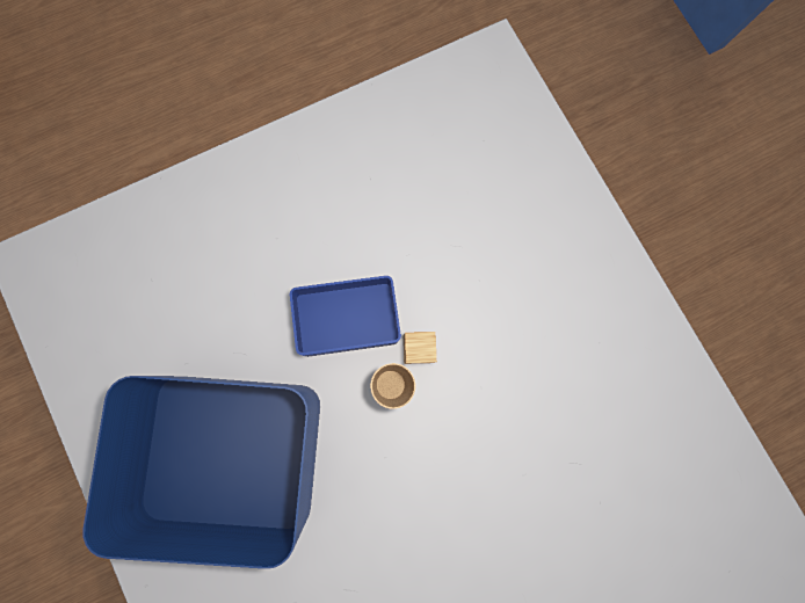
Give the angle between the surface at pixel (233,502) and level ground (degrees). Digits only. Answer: 0
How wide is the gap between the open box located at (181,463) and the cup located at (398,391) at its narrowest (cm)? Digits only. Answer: 7.0
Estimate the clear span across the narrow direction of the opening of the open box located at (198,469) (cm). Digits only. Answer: 18.1
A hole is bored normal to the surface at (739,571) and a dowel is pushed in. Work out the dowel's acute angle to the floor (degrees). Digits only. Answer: 90
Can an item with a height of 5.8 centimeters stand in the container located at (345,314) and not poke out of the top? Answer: Nope.
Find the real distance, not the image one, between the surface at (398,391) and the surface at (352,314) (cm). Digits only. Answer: 12.2
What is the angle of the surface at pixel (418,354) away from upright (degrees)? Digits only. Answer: 90
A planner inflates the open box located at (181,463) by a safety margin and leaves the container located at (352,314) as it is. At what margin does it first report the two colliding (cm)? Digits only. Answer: 3.8
